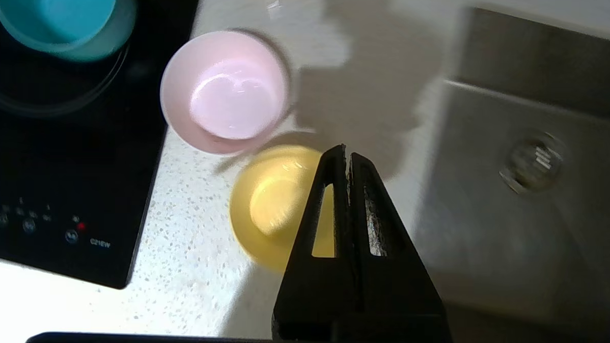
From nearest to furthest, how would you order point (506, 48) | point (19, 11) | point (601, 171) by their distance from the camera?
point (19, 11) → point (506, 48) → point (601, 171)

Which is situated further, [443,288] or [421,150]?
[443,288]

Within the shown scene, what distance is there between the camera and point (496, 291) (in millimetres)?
580

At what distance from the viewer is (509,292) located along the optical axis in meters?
0.579

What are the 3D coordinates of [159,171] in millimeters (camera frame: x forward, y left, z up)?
(366, 161, 0)

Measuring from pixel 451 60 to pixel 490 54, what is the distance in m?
0.160

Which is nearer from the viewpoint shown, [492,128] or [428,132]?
[428,132]

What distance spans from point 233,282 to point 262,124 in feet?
0.574

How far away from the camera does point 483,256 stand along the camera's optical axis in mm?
584

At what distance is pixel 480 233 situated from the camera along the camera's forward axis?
23.04 inches

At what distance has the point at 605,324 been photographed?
1.860 ft

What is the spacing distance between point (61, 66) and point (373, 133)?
1.161 ft

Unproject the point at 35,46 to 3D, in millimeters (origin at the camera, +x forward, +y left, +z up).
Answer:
(316, 256, 119)

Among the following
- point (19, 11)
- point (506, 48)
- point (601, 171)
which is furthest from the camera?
point (601, 171)

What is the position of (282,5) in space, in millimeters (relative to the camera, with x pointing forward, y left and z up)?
(374, 26, 188)

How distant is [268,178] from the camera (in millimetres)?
366

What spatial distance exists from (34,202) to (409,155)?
1.359 ft

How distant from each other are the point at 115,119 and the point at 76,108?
46 millimetres

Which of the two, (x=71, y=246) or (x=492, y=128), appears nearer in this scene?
(x=71, y=246)

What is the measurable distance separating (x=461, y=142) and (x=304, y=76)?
36.2cm

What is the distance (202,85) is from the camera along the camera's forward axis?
0.368 m

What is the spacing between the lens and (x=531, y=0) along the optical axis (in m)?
0.375

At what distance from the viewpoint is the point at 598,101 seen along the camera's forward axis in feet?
1.739
